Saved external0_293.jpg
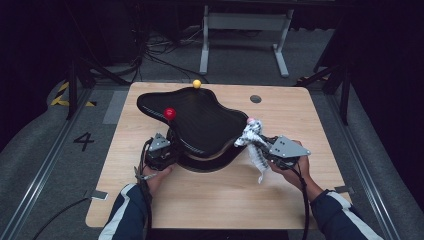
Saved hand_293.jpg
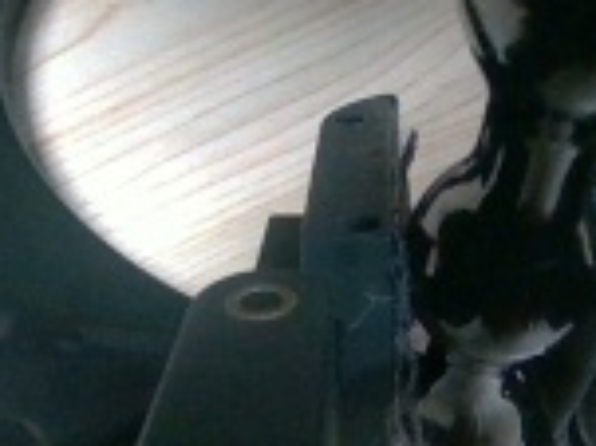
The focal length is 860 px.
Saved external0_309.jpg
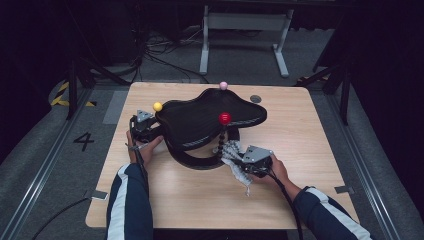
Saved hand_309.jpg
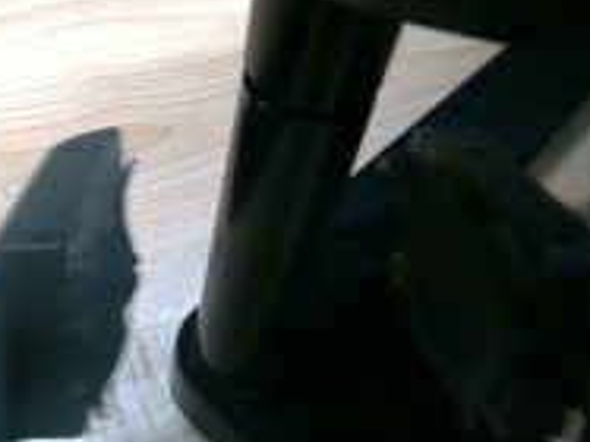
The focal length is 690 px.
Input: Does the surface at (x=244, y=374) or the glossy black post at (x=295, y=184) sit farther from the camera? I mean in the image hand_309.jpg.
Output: The surface at (x=244, y=374).
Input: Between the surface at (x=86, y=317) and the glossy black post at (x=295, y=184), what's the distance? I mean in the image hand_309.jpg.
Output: Approximately 2.9 cm.
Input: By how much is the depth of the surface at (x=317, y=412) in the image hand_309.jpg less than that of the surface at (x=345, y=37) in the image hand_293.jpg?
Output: 9.9 cm.
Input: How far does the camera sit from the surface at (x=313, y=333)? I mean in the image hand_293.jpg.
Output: Approximately 7.2 cm.
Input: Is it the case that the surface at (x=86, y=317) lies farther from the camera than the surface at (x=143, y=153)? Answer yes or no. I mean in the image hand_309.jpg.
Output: No.
